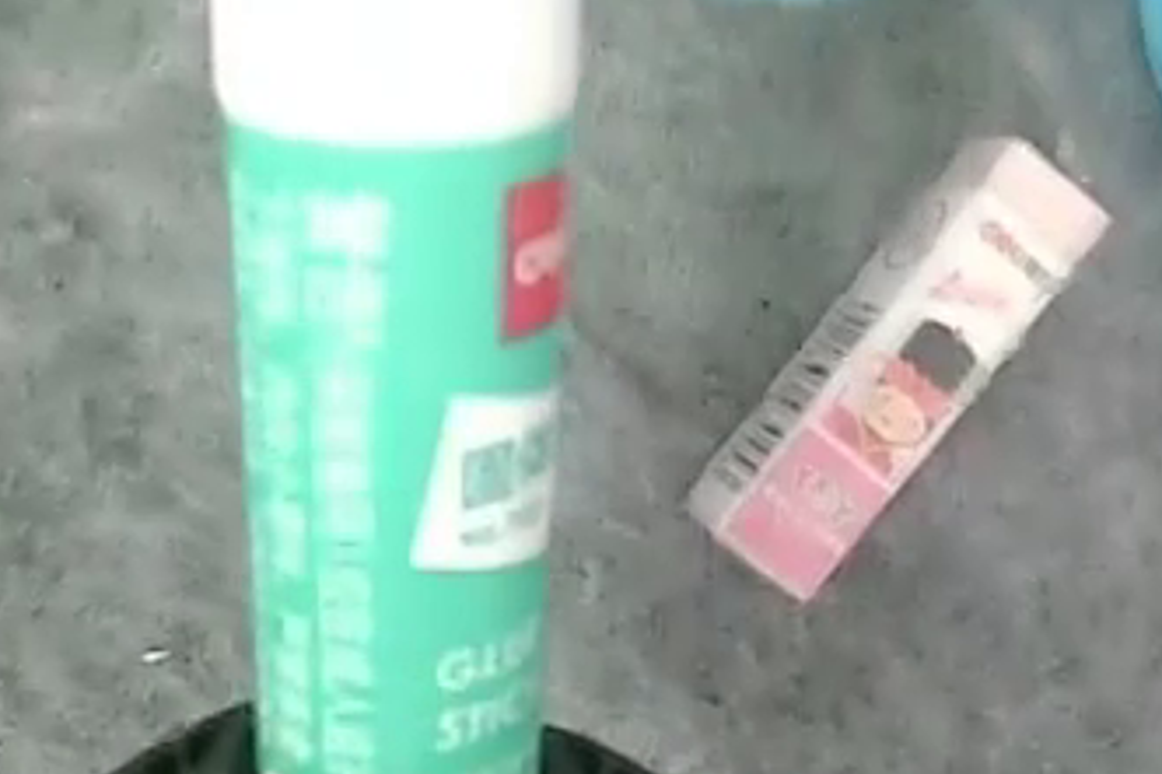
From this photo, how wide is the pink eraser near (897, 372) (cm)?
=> 2.1 cm
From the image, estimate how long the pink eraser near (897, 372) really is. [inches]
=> 2.3 in
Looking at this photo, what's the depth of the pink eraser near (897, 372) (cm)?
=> 18.8 cm
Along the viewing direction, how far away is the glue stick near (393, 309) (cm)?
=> 9.0 cm
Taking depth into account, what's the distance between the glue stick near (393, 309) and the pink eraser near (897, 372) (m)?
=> 0.112 m
